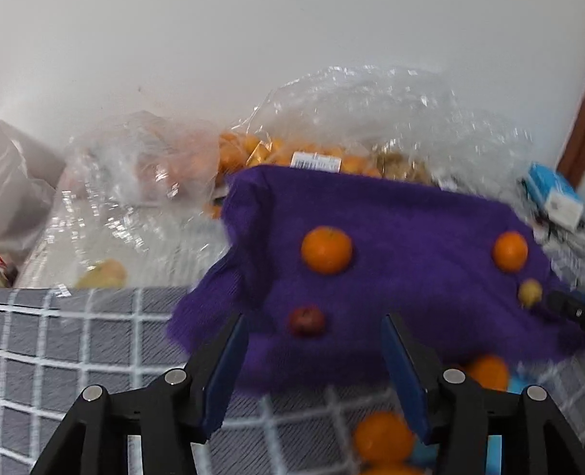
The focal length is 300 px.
The surface at (207, 411) sits 0.065 meters from the camera.
In this image, the depth of the surface at (514, 324) is roughly 0.214 meters.
The surface at (473, 264) appears at a camera distance of 0.271 meters.
